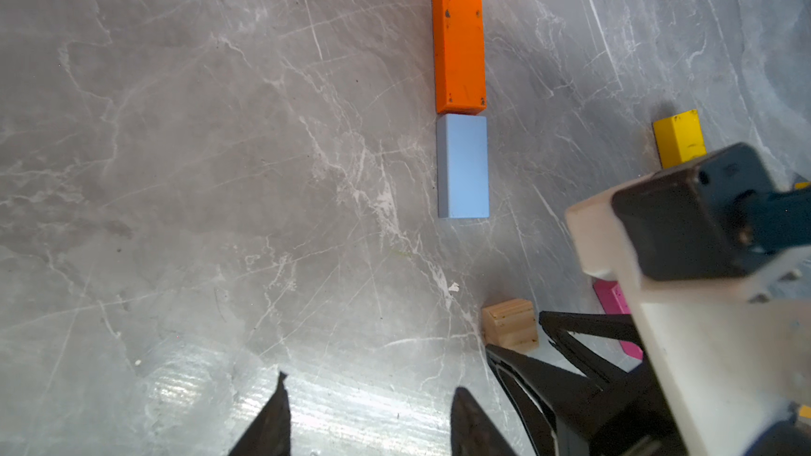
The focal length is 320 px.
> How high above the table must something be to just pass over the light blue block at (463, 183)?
Measured up from the table, the highest point of the light blue block at (463, 183) is at 1.5 cm.
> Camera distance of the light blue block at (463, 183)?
Looking through the camera, the light blue block at (463, 183) is about 19.4 cm away.
